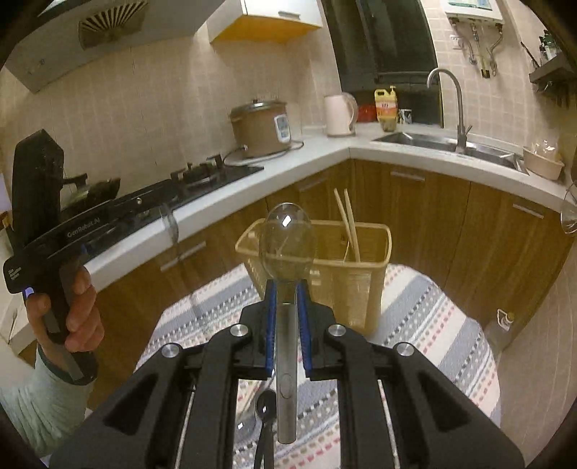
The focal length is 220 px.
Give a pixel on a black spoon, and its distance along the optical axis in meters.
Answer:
(265,407), 0.219 meters

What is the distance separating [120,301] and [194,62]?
1.121 metres

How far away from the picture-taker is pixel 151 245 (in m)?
0.459

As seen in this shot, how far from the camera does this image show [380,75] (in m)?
1.062

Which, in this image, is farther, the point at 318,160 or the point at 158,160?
the point at 158,160

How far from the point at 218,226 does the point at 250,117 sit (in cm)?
52.1

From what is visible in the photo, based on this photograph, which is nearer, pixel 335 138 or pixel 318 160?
pixel 318 160

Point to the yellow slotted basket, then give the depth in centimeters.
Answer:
(346, 284), 23.8 centimeters

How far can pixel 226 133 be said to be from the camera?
1087mm

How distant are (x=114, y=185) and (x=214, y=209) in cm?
39.0

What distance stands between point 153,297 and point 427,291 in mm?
633

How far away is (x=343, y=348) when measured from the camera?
0.235ft

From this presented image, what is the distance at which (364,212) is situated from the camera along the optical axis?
3.245ft

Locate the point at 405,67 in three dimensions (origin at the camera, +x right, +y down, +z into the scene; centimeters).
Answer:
(70.5, -100.7, 91.0)

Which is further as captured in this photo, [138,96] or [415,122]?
[415,122]

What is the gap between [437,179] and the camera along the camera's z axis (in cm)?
64.0

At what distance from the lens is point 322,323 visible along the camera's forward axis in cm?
8.8

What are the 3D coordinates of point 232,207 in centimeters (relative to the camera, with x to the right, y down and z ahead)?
(-15.1, -7.3, 58.5)

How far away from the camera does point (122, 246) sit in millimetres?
440
